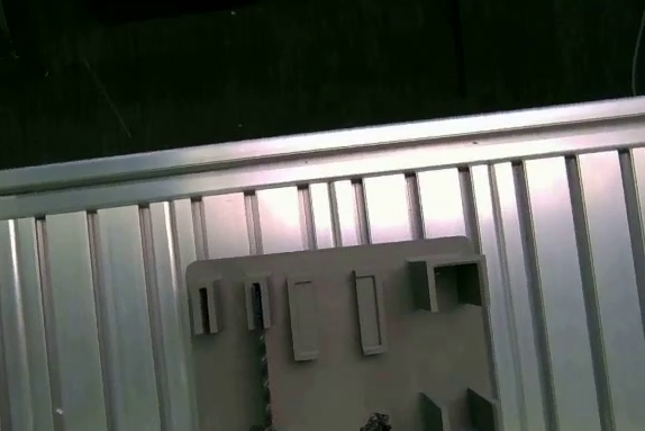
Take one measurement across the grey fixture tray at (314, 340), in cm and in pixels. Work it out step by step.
True size ~ 21.1 cm
Edges: (197, 394), (490, 366)
Apparent size = sqrt((490 - 197)**2 + (394 - 366)**2) = 294 px
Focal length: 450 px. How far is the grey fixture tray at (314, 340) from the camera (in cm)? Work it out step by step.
Depth = focal length * true size / apparent size = 450 * 21.1 / 294 = 32.3 cm
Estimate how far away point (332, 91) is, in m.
1.13
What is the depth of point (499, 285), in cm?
32.5
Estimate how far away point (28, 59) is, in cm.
115.3
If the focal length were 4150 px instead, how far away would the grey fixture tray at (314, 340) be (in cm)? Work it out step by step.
Depth = focal length * true size / apparent size = 4150 * 21.1 / 294 = 297.8 cm
